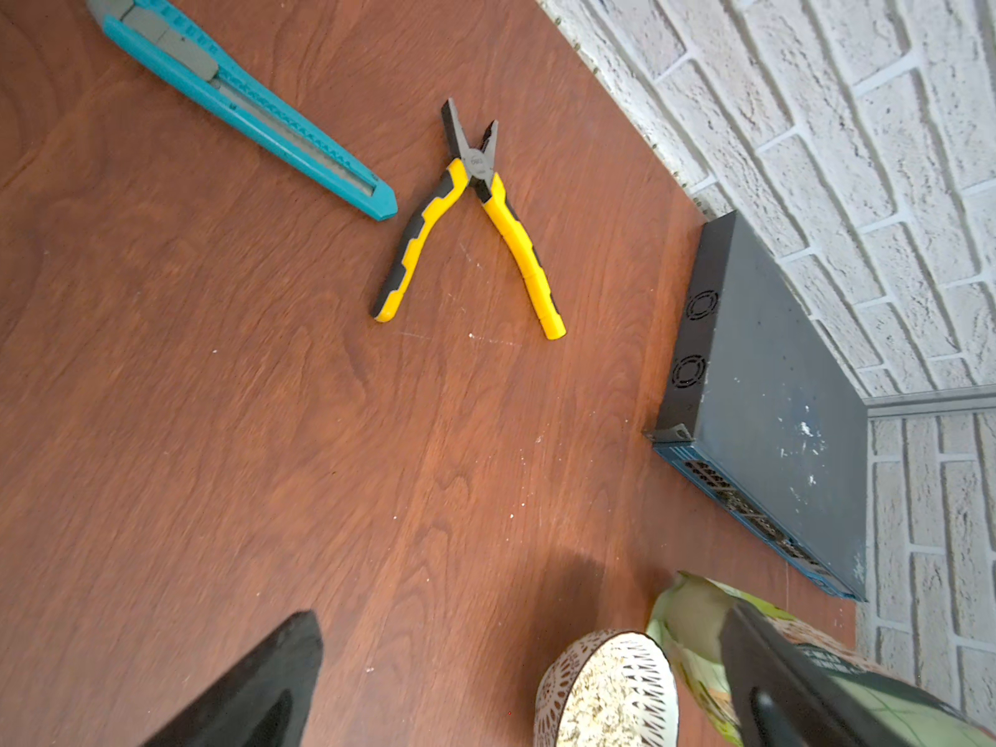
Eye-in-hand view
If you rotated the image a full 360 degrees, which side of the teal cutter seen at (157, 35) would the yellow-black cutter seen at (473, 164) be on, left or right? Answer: right
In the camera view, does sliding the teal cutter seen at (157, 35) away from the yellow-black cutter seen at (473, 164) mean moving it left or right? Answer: left
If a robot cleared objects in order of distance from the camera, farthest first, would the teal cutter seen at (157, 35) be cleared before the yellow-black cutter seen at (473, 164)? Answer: no
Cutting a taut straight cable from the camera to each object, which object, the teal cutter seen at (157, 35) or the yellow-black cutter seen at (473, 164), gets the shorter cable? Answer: the teal cutter
